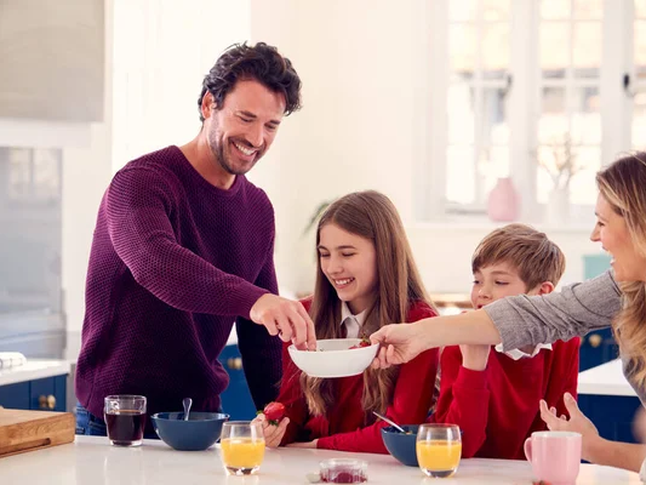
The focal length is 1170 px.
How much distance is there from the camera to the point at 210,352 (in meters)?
2.84

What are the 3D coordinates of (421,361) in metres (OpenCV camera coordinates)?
(0.22, 0.27, 2.65)

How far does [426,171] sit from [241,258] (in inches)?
167

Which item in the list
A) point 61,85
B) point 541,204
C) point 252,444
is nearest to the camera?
point 252,444

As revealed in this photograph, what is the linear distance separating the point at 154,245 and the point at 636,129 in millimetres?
4923

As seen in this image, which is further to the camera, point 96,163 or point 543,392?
point 96,163

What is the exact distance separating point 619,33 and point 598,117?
0.49 m

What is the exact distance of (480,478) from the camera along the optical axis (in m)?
2.16

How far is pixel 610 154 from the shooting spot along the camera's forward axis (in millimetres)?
6818

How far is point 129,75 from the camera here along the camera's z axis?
4900 millimetres

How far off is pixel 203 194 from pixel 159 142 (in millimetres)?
2368

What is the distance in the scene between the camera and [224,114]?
2762 mm

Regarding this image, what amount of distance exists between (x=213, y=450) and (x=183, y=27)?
3.22 meters

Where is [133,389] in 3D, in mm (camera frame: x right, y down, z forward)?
(-433, 337, 2682)

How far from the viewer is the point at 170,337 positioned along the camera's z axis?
269cm

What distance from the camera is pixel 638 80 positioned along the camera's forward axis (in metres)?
6.83

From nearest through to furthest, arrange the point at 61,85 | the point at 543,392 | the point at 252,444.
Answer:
1. the point at 252,444
2. the point at 543,392
3. the point at 61,85

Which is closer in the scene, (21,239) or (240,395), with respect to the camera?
(21,239)

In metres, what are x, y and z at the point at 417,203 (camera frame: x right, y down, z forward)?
(0.56, -0.23, 6.98)

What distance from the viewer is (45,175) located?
4.34 metres

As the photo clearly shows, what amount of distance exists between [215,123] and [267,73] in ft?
0.57

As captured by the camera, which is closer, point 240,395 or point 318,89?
point 240,395

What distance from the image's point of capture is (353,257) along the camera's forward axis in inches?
113
